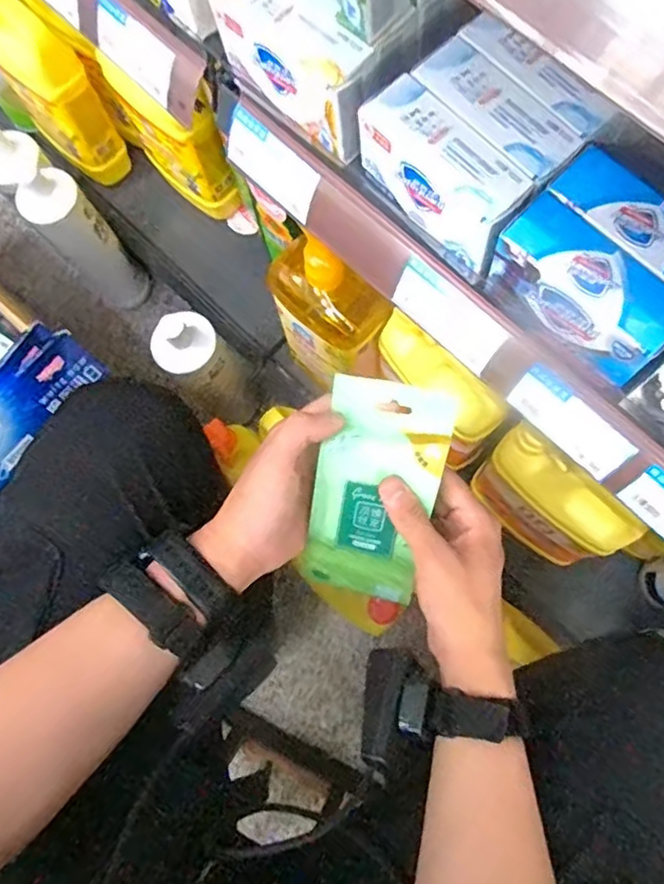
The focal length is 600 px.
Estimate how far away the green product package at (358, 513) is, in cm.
40.8
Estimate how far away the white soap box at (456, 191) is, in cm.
34.5
